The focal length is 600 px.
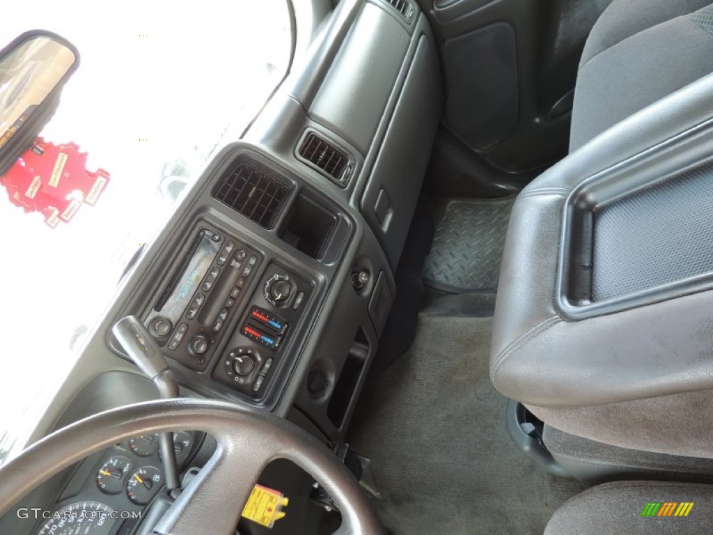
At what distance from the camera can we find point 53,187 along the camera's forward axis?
3.86 ft

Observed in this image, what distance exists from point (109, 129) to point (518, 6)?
113 cm

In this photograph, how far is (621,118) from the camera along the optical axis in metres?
1.25

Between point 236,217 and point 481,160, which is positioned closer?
point 236,217

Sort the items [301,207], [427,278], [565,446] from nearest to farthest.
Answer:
[565,446]
[301,207]
[427,278]

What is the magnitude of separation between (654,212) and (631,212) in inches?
1.6

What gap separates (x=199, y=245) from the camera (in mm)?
1215

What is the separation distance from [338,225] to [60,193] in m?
0.59

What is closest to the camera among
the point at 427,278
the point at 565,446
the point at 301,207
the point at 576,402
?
the point at 576,402

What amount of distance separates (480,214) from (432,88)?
0.48m

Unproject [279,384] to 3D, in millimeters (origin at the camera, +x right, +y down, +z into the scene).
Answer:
(-157, 238, 1232)

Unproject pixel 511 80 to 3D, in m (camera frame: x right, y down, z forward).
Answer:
(0.47, -0.57, 1.84)

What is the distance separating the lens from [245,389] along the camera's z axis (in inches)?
47.4

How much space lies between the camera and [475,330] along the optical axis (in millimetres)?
1773

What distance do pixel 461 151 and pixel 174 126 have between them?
98 centimetres

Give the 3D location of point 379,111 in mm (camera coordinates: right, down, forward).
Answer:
(62, -415, 1610)

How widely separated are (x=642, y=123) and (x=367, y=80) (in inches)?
30.6

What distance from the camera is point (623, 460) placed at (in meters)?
1.04

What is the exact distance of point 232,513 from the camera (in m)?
0.78

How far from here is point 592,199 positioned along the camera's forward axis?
1.07 meters

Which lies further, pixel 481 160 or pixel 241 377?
pixel 481 160

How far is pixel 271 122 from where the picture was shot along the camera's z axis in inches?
54.9
